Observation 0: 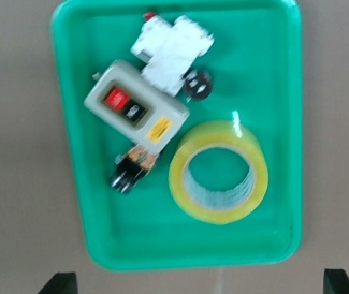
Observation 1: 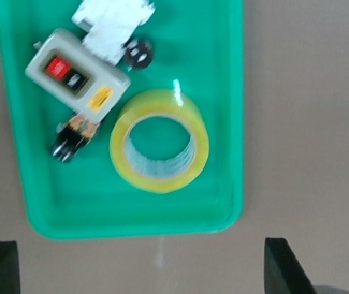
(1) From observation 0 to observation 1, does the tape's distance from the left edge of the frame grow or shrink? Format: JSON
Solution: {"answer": "shrink"}
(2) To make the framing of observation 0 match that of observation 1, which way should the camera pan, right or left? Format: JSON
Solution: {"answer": "right"}
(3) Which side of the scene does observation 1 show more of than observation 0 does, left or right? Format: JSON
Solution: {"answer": "right"}
